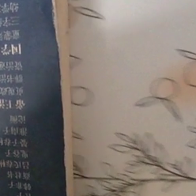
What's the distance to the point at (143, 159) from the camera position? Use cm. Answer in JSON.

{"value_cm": 9.0}

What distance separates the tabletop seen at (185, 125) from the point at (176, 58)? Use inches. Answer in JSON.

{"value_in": 0.7}

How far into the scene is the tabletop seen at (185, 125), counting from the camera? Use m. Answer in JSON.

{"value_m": 0.088}

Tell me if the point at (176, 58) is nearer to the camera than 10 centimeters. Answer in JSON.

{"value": true}

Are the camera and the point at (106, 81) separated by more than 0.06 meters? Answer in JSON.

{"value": true}

